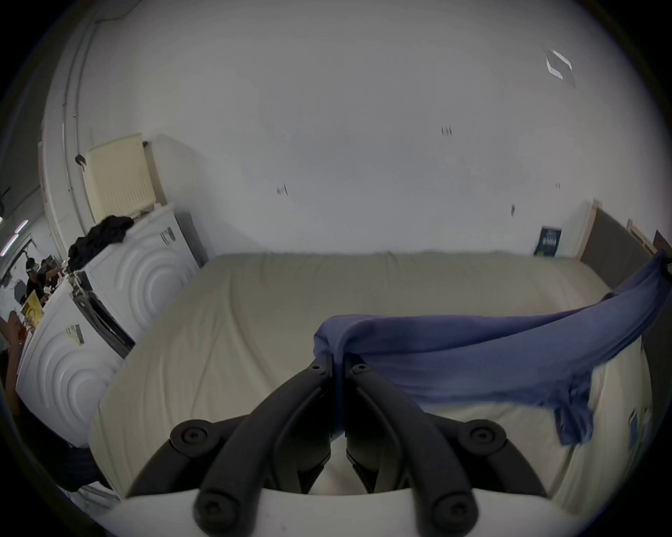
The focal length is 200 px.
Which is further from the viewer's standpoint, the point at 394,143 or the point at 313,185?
the point at 313,185

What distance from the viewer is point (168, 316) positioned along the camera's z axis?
0.561 m

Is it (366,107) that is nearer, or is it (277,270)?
(366,107)

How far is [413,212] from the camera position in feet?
2.323

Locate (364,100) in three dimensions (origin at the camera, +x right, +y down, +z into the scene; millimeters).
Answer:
(95, -562, 502)

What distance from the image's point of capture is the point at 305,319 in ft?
1.674

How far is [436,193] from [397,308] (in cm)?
46.2

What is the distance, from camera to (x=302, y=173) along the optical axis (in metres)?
0.700

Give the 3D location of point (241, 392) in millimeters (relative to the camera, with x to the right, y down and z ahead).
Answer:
(-204, 265, 344)

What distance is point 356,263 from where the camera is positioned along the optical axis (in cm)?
70.5

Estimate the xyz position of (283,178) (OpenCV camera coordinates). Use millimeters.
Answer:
(-210, -363, 722)

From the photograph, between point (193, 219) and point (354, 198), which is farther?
point (193, 219)

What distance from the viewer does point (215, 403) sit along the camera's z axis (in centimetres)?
31.8

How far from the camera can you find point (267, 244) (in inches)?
36.50

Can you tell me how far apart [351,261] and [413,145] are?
47.3cm

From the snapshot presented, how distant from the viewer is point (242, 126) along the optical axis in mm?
604

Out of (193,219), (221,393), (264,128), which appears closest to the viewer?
(221,393)

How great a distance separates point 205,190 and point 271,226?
413 millimetres

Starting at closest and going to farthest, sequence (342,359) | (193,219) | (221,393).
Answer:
(342,359) → (221,393) → (193,219)

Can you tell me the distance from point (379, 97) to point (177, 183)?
3.487 feet

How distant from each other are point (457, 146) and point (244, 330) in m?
0.901

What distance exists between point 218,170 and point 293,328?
2.559ft

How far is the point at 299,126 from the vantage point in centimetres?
59.1
